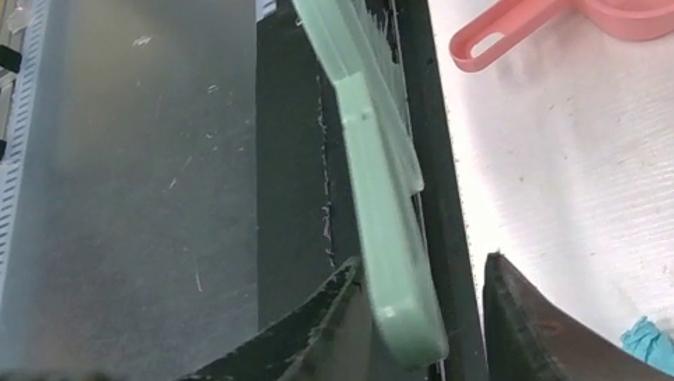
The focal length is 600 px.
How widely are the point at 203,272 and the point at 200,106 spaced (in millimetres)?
158

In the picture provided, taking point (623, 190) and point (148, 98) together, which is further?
point (148, 98)

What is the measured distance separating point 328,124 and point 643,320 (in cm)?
26.8

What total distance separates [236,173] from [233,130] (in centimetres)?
4.2

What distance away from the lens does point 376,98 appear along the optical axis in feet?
0.51

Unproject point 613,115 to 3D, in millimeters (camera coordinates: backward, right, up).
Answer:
(-329, 160, 44)

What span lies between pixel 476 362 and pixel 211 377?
0.928 feet

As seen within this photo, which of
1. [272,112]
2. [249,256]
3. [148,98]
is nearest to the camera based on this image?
[249,256]

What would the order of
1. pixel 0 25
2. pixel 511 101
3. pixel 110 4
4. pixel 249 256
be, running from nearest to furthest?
pixel 511 101
pixel 249 256
pixel 110 4
pixel 0 25

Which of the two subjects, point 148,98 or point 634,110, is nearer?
point 634,110

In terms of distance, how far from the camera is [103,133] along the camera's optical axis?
640 mm

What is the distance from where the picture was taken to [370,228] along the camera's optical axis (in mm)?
130

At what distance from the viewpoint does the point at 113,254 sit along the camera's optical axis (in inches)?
22.19

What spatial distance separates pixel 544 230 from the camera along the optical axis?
33.3 cm

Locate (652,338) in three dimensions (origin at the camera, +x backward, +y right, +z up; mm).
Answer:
(-262, 148, -70)

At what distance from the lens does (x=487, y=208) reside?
0.36 meters

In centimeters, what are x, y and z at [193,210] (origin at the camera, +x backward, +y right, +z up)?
(-51.9, -11.5, -1.6)

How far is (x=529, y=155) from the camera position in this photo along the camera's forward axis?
0.35 m

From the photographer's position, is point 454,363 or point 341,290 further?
point 454,363

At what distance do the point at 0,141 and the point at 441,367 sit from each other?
2.028 feet

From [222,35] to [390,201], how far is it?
481 millimetres

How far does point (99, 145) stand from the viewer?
2.087ft

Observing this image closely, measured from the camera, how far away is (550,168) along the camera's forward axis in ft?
1.12
